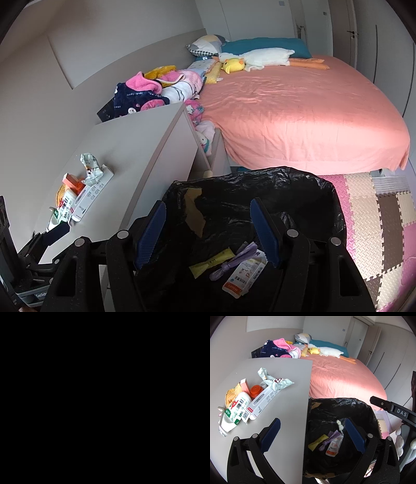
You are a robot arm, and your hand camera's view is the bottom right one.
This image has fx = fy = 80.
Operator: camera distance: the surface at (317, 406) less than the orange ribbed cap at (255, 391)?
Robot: no
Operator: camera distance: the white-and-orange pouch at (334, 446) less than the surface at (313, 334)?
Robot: yes
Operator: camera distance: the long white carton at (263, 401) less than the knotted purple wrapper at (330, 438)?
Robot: yes
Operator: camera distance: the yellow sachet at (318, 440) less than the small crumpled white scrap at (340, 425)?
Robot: yes
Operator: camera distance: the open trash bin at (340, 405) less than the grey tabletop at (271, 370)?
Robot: no
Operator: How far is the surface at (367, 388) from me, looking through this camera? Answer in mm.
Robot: approx. 934 mm
